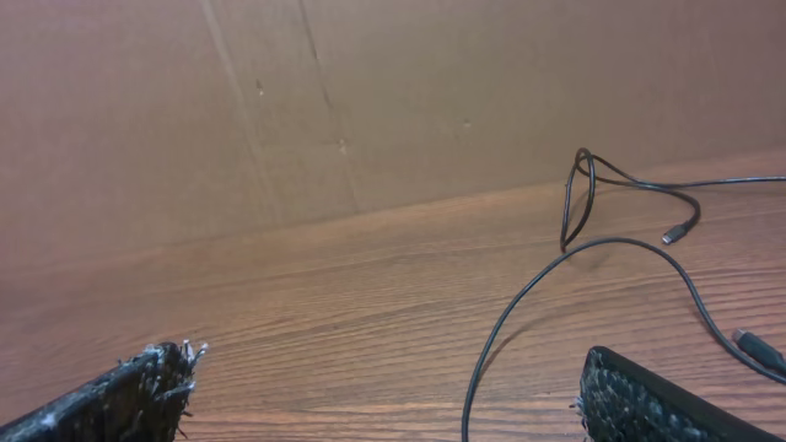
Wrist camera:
Operator: Would the gripper still be short of the small plug @ x=752, y=344 after advancing 77 mm in the direction it points?
Robot: Yes
Operator: Should the TCP slide left or right to align with the small plug @ x=752, y=344?
Robot: Right
